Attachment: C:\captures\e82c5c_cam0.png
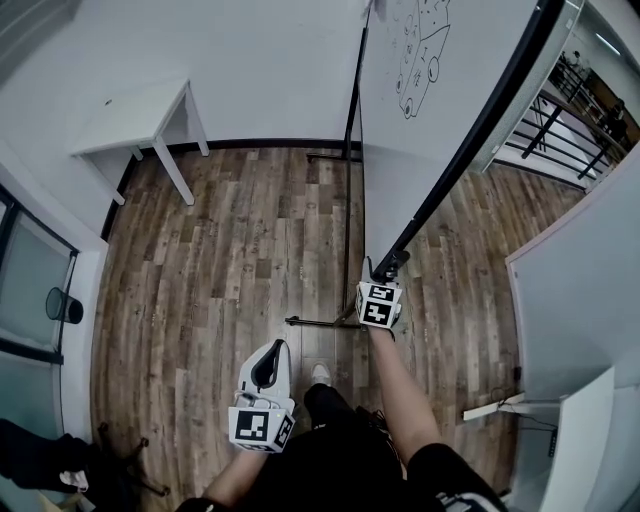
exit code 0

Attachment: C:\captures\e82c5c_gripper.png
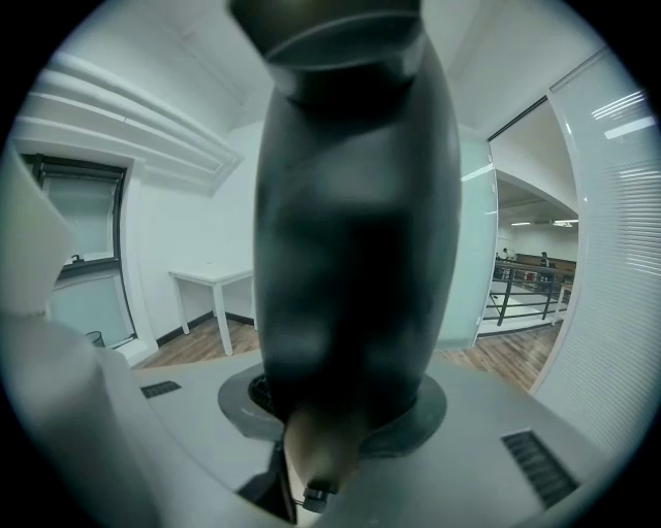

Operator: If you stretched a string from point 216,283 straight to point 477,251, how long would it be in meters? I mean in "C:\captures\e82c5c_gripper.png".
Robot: 2.37
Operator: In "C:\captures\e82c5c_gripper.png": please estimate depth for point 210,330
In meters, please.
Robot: 1.54
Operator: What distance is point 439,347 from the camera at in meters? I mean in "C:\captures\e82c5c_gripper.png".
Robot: 1.42
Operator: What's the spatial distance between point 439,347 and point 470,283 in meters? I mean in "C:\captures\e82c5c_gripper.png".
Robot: 0.79
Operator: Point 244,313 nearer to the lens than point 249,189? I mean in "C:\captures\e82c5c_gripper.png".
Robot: No.
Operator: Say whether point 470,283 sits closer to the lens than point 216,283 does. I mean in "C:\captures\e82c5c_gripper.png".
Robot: No.
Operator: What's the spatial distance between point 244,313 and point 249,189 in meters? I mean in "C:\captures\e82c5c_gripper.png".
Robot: 1.52
